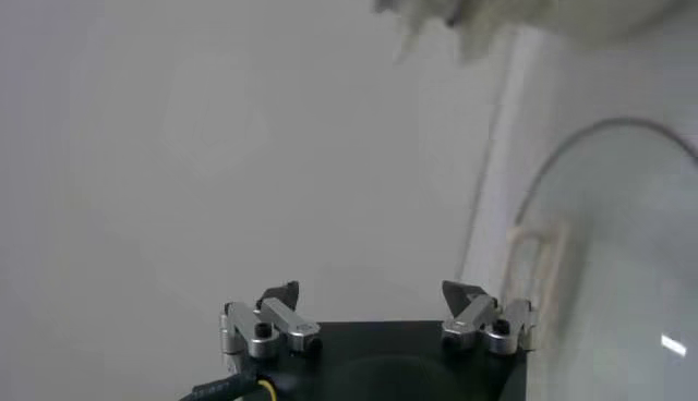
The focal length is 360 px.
Pixel (518, 209) has a depth from the camera of 472 millimetres.
Seen from the camera, pixel (412, 57) lies at a depth of 621 millimetres.
The camera is separated from pixel (358, 289) by 680 millimetres.
A straight line from pixel (55, 247) to pixel (412, 57) would be 778 millimetres long.
Going straight from pixel (358, 289) to pixel (469, 231) covers 231 millimetres.
